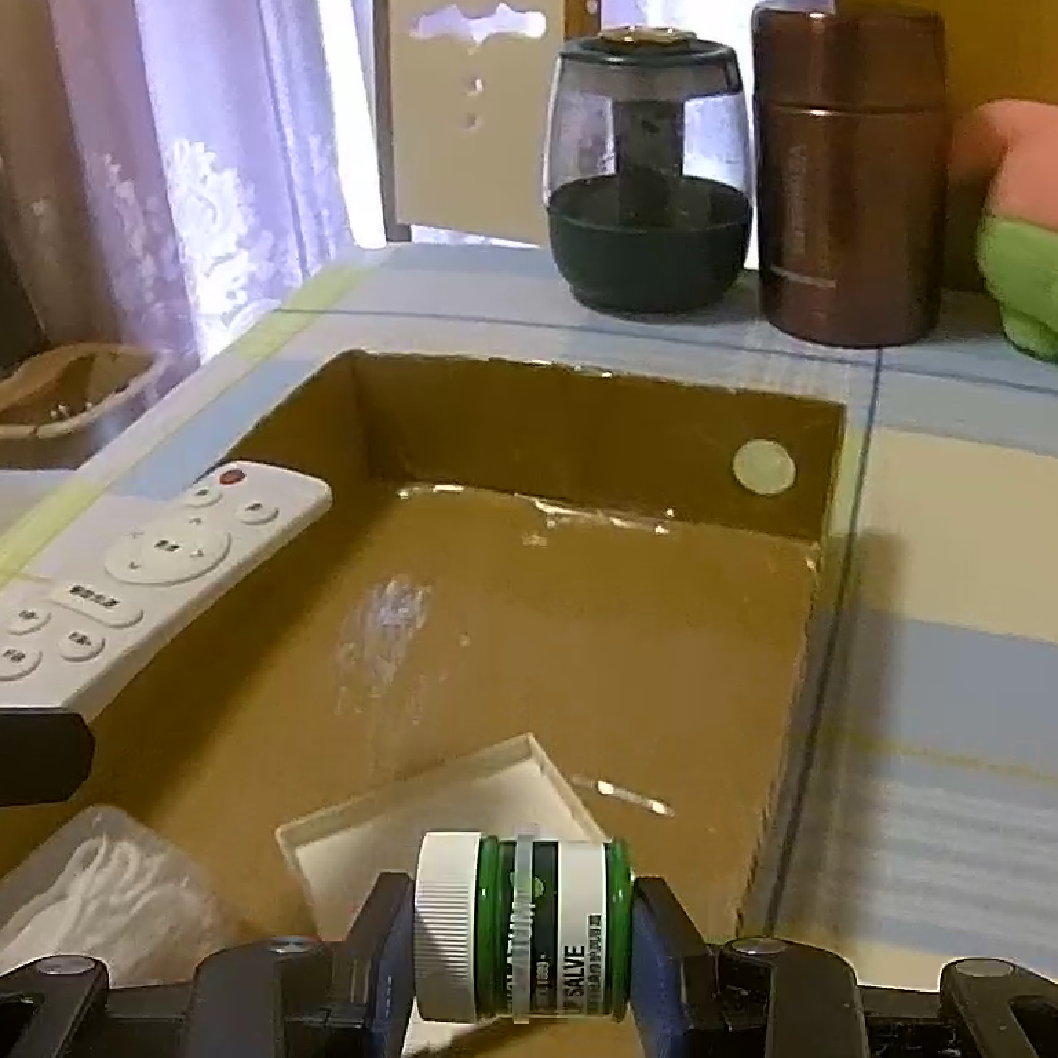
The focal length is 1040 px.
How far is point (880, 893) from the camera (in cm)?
27.2
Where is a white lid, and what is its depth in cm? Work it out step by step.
Position in the image: (451, 854)
Endpoints: (445, 1020), (448, 831)
Apparent size = √((448 - 445)² + (1020 - 831)²) = 189 px
Physical size ≈ 2.6 cm
Depth = focal length × physical size / apparent size = 1040 × 2.6 / 189 = 14.3 cm
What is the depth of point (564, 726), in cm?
33.3
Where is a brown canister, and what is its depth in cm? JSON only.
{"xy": [849, 90], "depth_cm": 46.0}
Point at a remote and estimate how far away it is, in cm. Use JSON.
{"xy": [68, 642], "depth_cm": 20.2}
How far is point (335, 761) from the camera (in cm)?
32.8
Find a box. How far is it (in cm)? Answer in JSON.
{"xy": [550, 555], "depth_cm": 40.5}
